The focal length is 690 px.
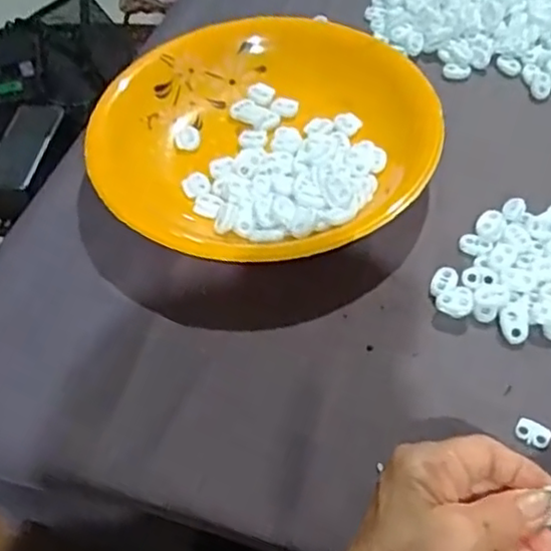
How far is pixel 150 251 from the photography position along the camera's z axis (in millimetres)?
475

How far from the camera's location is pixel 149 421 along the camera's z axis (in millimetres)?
398

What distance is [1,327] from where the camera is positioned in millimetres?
424

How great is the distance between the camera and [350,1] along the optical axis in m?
0.643

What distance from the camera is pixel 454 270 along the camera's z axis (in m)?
0.440

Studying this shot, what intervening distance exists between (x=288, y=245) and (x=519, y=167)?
194 millimetres

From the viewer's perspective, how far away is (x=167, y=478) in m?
0.369

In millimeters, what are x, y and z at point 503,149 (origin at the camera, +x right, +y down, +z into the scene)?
(170, -94, 514)

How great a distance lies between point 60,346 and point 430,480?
0.775ft

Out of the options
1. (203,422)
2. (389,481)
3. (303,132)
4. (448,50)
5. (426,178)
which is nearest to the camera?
(389,481)

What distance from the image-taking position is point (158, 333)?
427 mm

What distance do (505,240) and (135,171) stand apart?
258mm

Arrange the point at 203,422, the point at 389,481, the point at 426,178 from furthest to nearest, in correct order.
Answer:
the point at 426,178 → the point at 203,422 → the point at 389,481

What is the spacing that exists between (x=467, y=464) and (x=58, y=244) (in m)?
0.301

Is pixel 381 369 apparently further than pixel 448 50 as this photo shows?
No

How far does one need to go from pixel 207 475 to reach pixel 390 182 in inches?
8.99

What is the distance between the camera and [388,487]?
306mm

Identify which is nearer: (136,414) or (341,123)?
(136,414)

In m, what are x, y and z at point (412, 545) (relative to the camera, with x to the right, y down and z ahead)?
(0.057, 0.111, 0.281)

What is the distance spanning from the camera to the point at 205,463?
37.6cm

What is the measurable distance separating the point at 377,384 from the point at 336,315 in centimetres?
5.2

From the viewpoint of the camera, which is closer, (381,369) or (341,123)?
(381,369)

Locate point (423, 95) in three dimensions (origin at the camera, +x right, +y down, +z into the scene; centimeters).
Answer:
(10.6, -12.9, 49.5)
